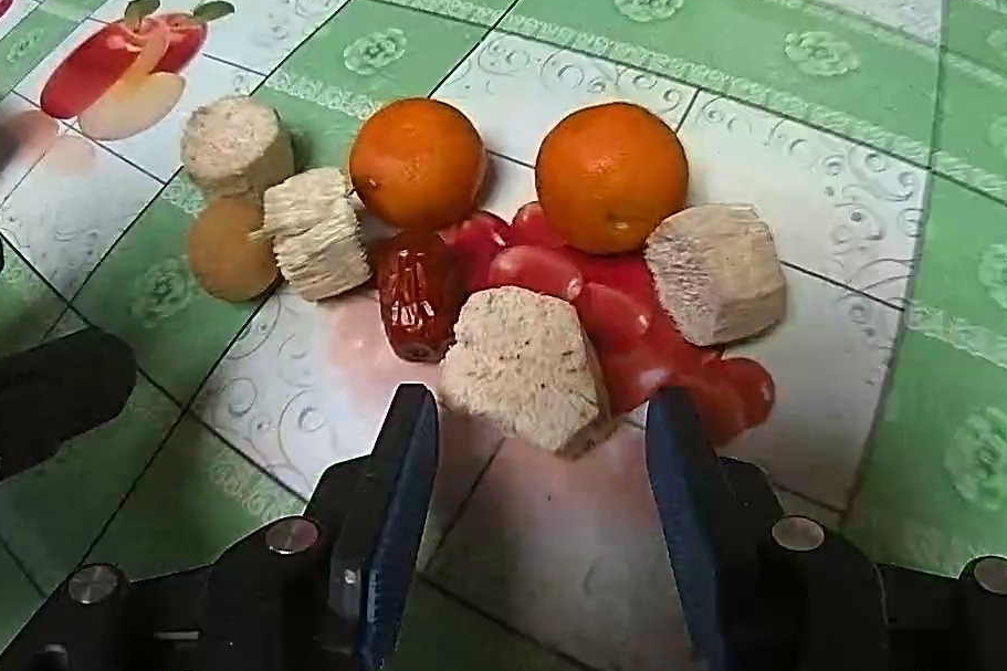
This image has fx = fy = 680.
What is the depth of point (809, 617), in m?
0.06
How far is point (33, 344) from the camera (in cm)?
15.3
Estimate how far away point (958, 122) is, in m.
0.17
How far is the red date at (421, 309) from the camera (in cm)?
13.7
